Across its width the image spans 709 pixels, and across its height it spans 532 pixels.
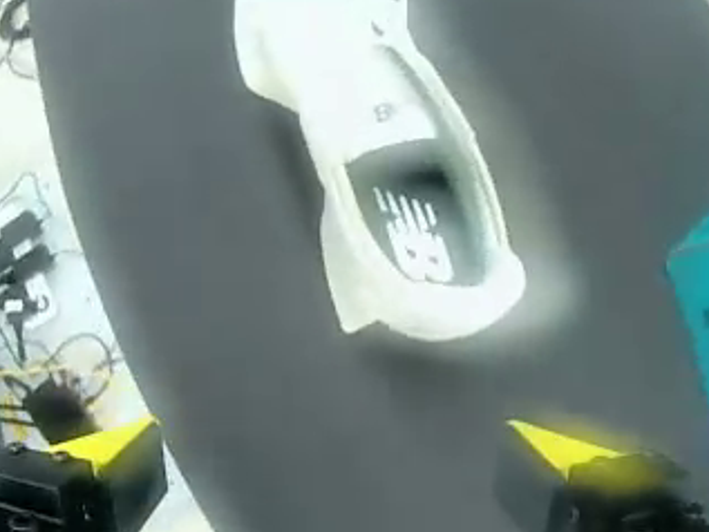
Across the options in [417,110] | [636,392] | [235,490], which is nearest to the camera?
[417,110]

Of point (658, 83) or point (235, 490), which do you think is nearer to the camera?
point (235, 490)

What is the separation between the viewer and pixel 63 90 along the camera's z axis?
0.28 meters

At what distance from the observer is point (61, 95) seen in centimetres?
27.4

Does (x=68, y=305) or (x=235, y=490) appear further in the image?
(x=68, y=305)

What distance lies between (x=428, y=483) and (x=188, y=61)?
0.33 metres

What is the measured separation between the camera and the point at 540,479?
7.6cm

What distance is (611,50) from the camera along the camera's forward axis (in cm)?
35.2

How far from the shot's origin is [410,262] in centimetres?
22.0

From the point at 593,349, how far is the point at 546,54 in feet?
0.78

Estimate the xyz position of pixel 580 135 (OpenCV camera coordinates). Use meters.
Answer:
(0.179, -0.102, 0.332)

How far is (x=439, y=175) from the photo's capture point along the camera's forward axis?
222 mm

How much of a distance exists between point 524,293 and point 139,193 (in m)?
0.26

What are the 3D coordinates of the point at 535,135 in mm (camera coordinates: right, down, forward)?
(136, -97, 325)

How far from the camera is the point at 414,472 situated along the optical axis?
28.4 cm

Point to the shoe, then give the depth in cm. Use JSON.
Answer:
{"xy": [376, 164], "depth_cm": 21.6}

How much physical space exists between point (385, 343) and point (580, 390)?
6.00 inches

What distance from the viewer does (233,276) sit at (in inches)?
11.04
